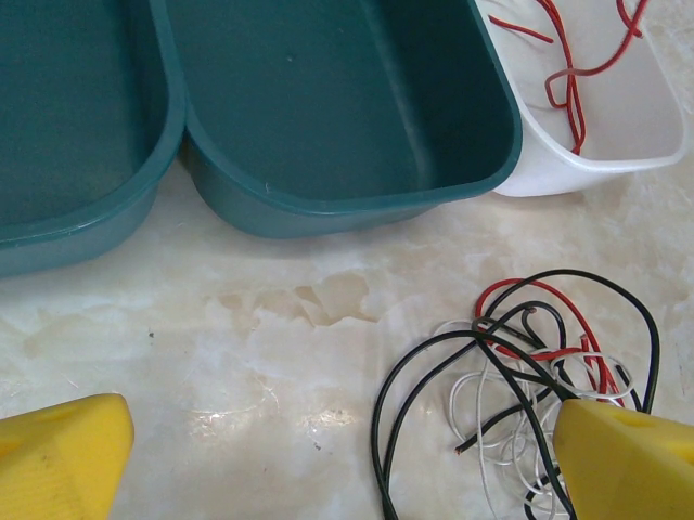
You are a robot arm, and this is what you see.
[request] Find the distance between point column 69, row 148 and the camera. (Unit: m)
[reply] Roughly 0.183 m from the viewpoint.
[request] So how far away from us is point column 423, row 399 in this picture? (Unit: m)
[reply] Point column 423, row 399 sits about 0.218 m away.
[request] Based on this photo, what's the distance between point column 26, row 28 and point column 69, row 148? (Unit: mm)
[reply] Roughly 62 mm in a straight line.
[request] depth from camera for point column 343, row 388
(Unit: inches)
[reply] Maybe 8.0 in.
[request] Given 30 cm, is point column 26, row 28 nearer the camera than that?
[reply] yes
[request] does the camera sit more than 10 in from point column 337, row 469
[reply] no
